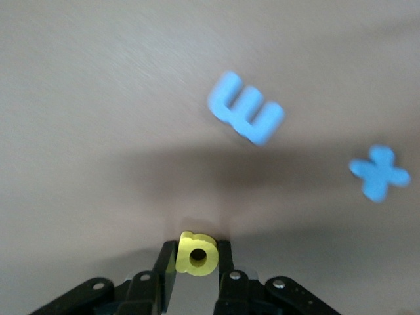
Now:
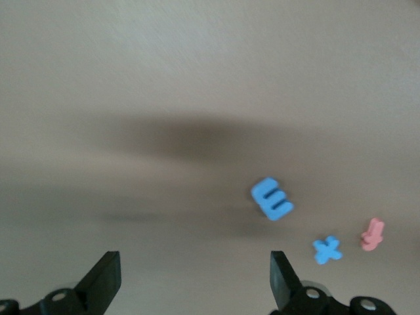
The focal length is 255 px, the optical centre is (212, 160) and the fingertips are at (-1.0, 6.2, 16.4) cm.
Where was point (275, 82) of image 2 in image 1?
out of view
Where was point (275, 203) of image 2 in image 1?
[250, 111]
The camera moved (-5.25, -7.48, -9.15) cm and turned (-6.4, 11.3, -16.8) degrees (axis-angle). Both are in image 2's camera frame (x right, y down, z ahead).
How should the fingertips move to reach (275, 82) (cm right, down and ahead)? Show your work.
Match in image 1: out of view, so can't triangulate
Estimated depth ≈ 19.9 cm
Right of the camera = (x − centre x) × depth / focal length = (275 − 212) × 19.9 / 255 = 4.9 cm
Down from the camera = (y − centre y) × depth / focal length = (82 − 160) × 19.9 / 255 = -6.1 cm
From the fingertips = (right, down, depth) − fingertips = (4.9, -6.1, 19.9) − (-1.0, 6.2, 16.4) = (5.9, -12.3, 3.5) cm
Between the fingers? no
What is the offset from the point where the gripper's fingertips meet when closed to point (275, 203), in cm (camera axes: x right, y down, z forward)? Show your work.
Match in image 1: (250, 111)
Lens distortion: small
With the camera's turn undone = (250, 111) rotated by (6.4, -11.3, 16.8) degrees = (217, 88)
Shift in y = 88 − 203 = -115 px
Pixels from centre = 88 − 160 = -72 px
Depth = (focal length × move down − pixels from centre × move ahead) / shift = (255 × (-7.48) − (-72) × (-9.15)) / (-115) = (-1907.4 − 658.8) / (-115) = -2566.2 / (-115) = 22.3 cm
Right of the camera = (x − centre x) × depth / focal length = (275 − 212) × 22.3 / 255 = 5.5 cm
Down from the camera = (y − centre y) × depth / focal length = (203 − 160) × 22.3 / 255 = 3.8 cm
From the fingertips = (right, down, depth) − fingertips = (5.5, 3.8, 22.3) − (-1.0, 6.2, 16.4) = (6.5, -2.4, 5.9) cm
Between the fingers? no
